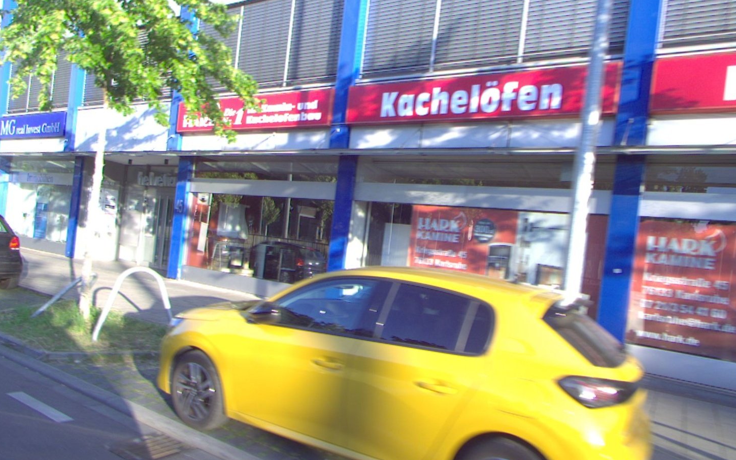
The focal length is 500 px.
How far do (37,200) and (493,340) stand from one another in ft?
62.7

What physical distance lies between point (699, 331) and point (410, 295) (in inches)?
218

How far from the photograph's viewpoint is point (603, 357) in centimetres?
281

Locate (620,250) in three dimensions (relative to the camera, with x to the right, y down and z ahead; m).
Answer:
(3.69, 0.28, 7.20)

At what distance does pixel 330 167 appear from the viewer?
1240 centimetres

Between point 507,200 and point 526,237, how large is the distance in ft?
2.20

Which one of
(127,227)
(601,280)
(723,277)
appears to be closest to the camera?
(723,277)

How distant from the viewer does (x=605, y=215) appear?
7452 millimetres

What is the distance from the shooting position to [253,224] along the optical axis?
1476cm

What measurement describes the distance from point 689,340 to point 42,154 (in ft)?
54.1

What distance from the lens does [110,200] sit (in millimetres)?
16497

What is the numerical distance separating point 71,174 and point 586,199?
17.6 meters

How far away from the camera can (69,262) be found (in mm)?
14684

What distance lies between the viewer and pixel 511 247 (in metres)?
8.27

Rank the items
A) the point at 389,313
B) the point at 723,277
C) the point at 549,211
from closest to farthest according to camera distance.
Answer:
the point at 389,313, the point at 723,277, the point at 549,211

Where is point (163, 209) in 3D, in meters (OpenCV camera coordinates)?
(-6.18, -0.57, 15.43)

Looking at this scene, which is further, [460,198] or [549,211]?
[460,198]

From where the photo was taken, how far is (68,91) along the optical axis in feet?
52.9

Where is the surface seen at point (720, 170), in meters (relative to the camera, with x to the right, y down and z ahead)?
(5.14, -0.84, 7.24)

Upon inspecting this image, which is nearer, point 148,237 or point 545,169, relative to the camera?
point 545,169

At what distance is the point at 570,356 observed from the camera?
108 inches

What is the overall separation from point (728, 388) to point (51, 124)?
18245 millimetres
